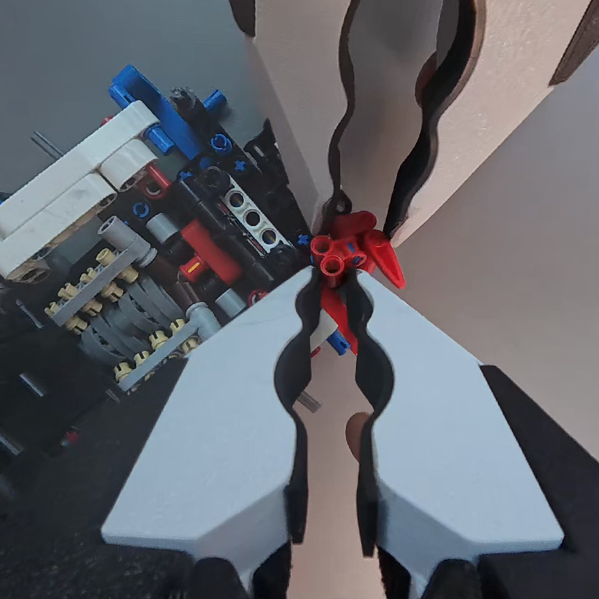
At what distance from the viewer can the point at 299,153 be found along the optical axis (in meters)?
0.122

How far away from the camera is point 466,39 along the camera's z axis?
0.333ft

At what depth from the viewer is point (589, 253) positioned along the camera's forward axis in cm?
17.4

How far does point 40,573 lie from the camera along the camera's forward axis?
61mm

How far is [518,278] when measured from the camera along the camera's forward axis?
177 mm

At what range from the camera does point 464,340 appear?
0.594 feet

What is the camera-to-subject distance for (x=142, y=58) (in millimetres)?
174

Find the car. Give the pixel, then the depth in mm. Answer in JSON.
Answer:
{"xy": [70, 277], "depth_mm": 152}

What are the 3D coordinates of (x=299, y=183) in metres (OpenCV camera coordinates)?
(0.001, -0.033, 0.134)

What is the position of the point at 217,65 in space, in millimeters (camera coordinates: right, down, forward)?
(-27, -83, 173)

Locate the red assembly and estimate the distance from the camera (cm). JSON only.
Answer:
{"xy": [348, 248], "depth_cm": 14.5}

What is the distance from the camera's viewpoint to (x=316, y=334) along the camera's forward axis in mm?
152
